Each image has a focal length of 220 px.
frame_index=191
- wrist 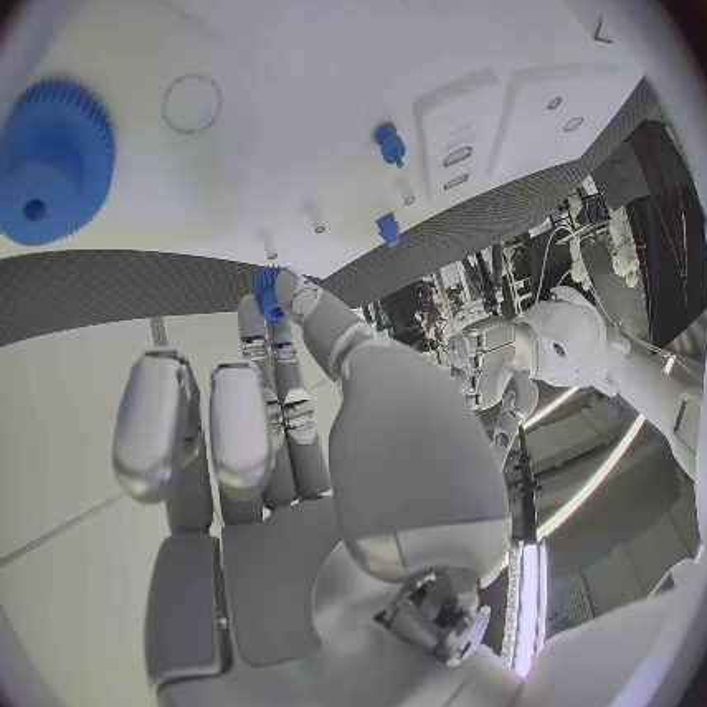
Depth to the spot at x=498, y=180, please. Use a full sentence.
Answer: From where the picture was taken, the spot at x=498, y=180 is about 199 mm away.
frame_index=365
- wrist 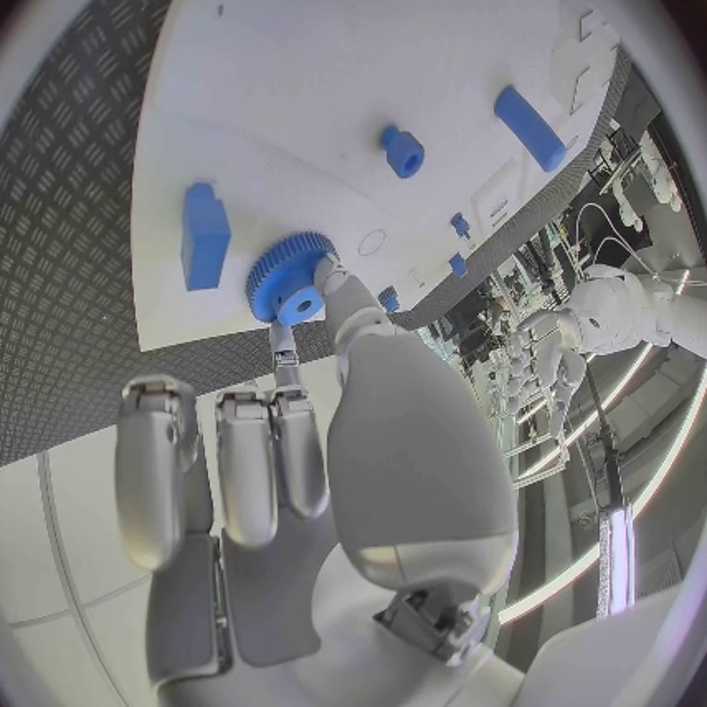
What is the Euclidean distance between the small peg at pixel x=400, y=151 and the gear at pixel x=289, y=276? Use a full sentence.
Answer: The small peg at pixel x=400, y=151 and the gear at pixel x=289, y=276 are 75 mm apart.
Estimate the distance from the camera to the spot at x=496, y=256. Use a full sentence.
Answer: From the lens, the spot at x=496, y=256 is about 471 mm away.
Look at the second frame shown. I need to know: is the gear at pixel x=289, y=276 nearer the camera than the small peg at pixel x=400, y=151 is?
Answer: No.
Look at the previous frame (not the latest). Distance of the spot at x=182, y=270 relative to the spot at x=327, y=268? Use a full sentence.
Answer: The spot at x=182, y=270 lies at a distance from the spot at x=327, y=268 of about 188 mm.
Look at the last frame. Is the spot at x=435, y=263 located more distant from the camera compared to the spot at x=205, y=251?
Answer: Yes.
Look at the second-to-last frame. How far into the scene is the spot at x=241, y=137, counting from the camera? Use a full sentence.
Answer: From where the picture was taken, the spot at x=241, y=137 is about 81 mm away.
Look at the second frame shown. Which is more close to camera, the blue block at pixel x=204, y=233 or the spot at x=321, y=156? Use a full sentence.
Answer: Of the blue block at pixel x=204, y=233 and the spot at x=321, y=156, the camera is closer to the blue block at pixel x=204, y=233.
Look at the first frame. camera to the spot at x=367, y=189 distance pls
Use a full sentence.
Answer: The distance between the lens and the spot at x=367, y=189 is 166 mm.
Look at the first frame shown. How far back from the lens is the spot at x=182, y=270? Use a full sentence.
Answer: In camera coordinates, the spot at x=182, y=270 has a depth of 150 mm.
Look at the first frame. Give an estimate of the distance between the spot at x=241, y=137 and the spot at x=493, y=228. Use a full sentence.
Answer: Going straight from the spot at x=241, y=137 to the spot at x=493, y=228 covers 480 mm.
